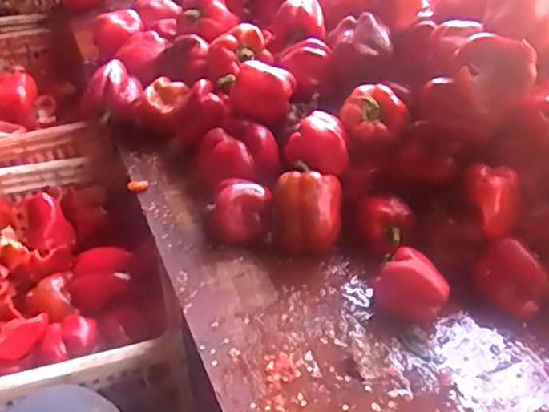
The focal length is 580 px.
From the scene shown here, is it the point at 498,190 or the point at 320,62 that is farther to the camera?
the point at 320,62

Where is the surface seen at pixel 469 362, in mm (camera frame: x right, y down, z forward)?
(201, 161, 585)

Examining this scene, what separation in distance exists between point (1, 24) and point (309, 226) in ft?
2.94

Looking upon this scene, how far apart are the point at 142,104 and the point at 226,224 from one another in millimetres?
262

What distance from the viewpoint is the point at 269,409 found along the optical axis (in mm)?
556

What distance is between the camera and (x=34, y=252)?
78.4cm

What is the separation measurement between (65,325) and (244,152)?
30.1cm

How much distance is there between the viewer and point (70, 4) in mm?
1147

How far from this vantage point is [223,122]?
770 millimetres

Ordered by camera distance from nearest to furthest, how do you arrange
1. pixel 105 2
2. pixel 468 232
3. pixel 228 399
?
1. pixel 228 399
2. pixel 468 232
3. pixel 105 2

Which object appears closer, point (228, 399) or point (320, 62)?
point (228, 399)

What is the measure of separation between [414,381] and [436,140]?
10.75 inches

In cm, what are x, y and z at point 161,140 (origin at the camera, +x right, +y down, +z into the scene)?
(-17.0, -9.8, 88.1)

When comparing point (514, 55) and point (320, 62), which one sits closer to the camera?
point (514, 55)

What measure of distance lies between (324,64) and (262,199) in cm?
22.0

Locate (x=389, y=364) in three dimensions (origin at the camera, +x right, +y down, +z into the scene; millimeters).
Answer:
(117, 162, 587)

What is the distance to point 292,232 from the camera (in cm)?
66.6

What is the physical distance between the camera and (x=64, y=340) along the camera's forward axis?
2.309 feet

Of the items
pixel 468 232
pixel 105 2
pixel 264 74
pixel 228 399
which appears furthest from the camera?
pixel 105 2

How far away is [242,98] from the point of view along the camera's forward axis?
2.352 feet

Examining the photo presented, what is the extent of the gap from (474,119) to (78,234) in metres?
0.55

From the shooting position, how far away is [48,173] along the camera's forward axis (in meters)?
0.90

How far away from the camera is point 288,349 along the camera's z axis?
0.60 meters
